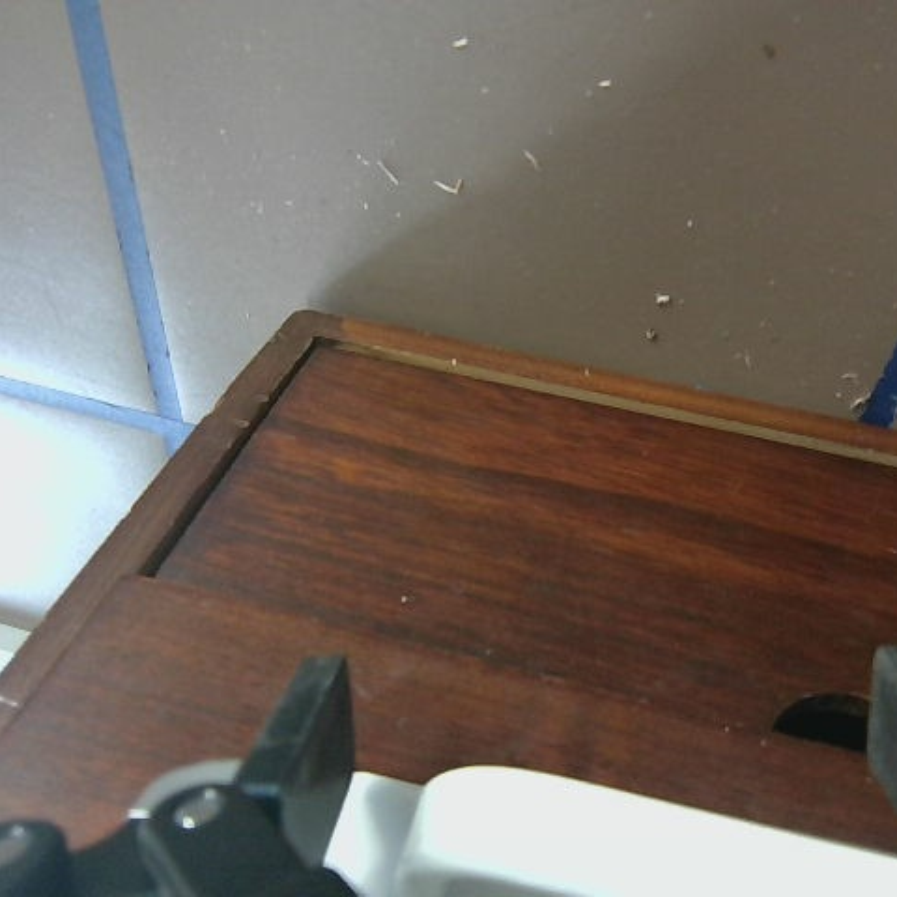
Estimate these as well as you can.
| required fingertip move to reach the handle located at (572, 823) | Left by 7 millimeters; down by 33 millimeters; back by 1 millimeter |
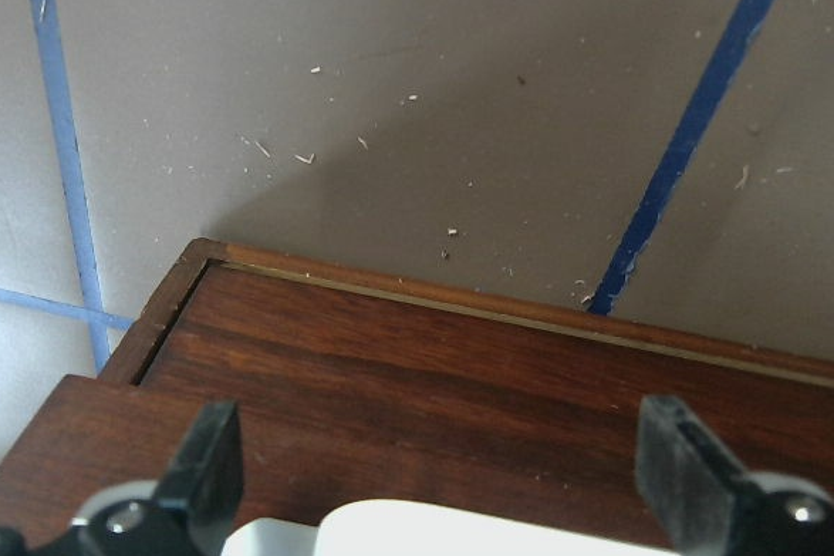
| required fingertip move to reach the handle located at (480, 543) | Right by 12 millimeters; down by 44 millimeters; forward by 8 millimeters |
